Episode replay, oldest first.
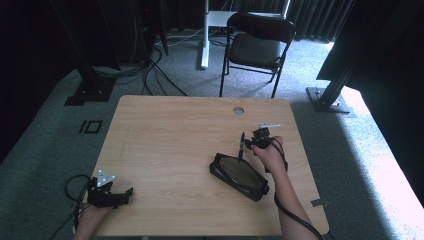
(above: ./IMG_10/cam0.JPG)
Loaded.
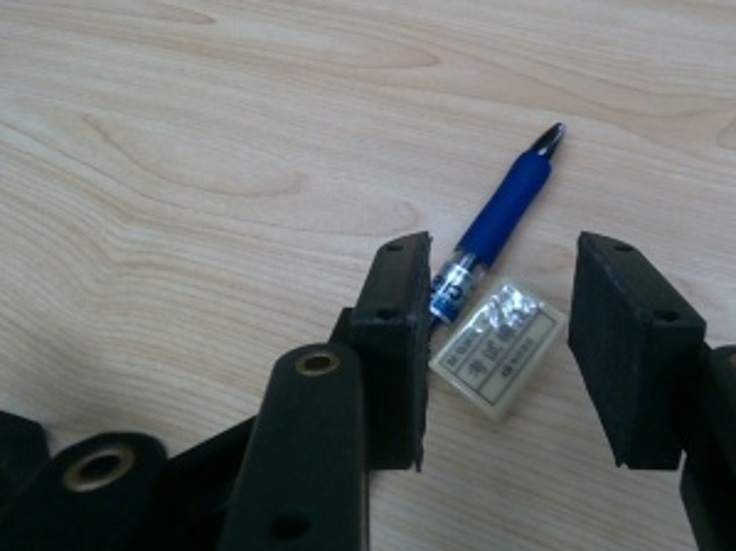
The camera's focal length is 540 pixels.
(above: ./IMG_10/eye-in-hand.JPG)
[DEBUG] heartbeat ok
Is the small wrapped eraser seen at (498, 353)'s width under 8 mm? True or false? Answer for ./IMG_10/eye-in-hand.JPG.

false

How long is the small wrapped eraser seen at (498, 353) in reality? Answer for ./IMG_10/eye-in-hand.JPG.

31 mm

